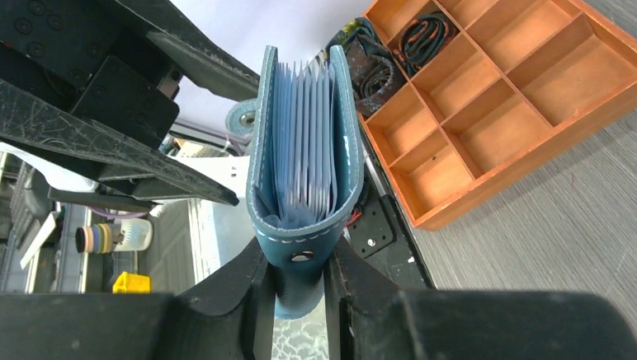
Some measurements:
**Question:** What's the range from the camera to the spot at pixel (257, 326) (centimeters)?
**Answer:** 8.6 cm

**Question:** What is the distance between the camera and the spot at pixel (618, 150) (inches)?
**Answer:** 13.4 in

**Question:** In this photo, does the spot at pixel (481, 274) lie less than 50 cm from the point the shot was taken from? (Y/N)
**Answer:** Y

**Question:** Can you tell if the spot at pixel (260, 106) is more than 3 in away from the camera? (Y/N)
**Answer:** Y

